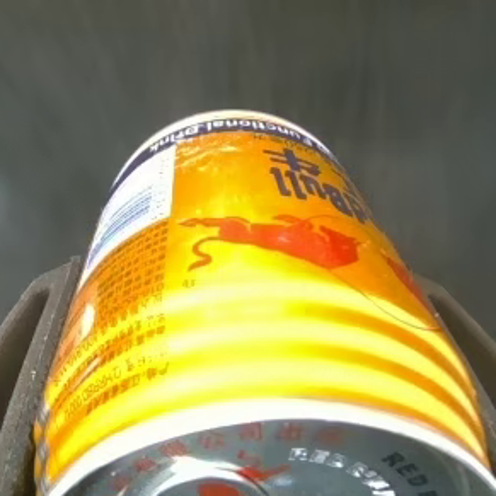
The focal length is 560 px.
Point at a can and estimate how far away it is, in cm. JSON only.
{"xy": [261, 471], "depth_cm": 7.3}
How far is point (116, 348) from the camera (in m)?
0.08
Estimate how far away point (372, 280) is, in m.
0.09
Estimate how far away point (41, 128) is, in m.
0.20
